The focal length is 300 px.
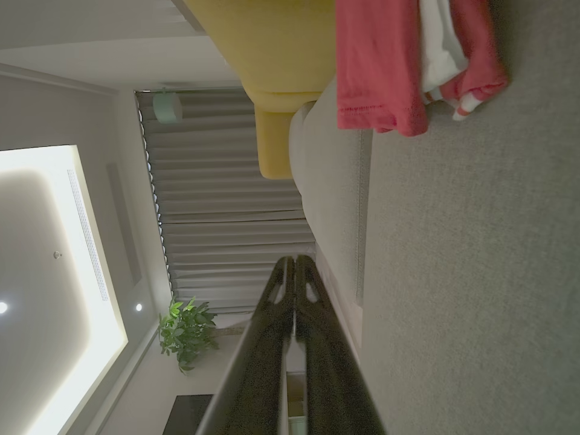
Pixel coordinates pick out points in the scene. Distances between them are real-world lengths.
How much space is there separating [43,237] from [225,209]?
185.2cm

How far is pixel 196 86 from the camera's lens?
328.7 cm

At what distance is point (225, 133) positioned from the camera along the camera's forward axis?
11.659ft

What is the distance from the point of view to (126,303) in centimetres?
347.5

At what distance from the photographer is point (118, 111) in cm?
342.7

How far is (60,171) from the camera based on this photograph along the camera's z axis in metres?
2.70

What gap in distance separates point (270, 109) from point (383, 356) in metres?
2.25

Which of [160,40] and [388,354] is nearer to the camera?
[388,354]

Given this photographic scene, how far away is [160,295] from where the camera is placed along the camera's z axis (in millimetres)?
4076

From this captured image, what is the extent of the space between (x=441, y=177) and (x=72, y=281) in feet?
11.27

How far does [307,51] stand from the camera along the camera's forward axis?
0.71m

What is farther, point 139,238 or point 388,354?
point 139,238

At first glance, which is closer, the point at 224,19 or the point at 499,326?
the point at 499,326

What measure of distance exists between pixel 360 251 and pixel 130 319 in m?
3.77

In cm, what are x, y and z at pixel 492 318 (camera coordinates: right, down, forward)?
(10.5, 5.2, 14.8)

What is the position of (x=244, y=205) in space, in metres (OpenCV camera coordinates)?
(-0.575, -0.145, 3.789)

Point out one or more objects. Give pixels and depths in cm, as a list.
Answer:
- potted plant [186,333]: 327.9 cm
- jersey [377,67]: 20.6 cm

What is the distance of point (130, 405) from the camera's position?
2.73 metres
